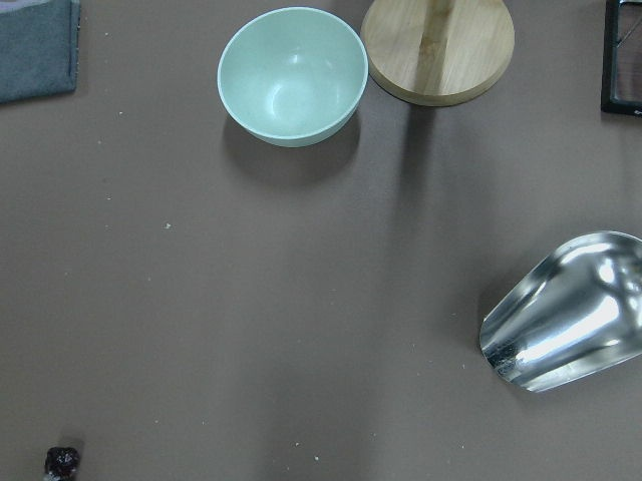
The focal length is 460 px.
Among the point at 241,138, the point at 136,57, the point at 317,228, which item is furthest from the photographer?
the point at 136,57

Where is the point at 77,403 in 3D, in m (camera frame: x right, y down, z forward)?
(-0.215, 0.145, 0.407)

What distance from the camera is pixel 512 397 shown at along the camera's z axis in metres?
0.375

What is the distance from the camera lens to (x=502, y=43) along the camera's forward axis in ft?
1.460

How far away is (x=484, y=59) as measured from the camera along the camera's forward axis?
17.40 inches

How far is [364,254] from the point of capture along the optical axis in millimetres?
416

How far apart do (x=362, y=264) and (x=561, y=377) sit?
179 millimetres

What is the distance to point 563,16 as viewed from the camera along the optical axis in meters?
0.459

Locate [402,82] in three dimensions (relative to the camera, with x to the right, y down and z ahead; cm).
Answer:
(7.7, -15.0, 44.4)

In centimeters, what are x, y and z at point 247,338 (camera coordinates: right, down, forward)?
(-6.6, 8.7, 40.7)

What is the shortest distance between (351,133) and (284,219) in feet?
0.349

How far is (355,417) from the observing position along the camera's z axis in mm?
383

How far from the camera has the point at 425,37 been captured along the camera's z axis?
1.471 feet

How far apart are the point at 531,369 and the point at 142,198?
37.6cm

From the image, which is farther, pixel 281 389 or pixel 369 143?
pixel 369 143

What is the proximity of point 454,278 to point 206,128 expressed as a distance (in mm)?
279

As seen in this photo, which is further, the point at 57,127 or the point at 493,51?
the point at 57,127

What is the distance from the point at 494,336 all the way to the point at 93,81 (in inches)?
18.40

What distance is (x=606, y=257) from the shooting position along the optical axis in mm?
366

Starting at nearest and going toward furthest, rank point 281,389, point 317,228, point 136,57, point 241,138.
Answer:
point 281,389, point 317,228, point 241,138, point 136,57

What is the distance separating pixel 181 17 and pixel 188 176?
18.7 cm

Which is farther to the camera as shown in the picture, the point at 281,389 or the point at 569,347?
the point at 281,389

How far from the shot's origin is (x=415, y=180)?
429 millimetres
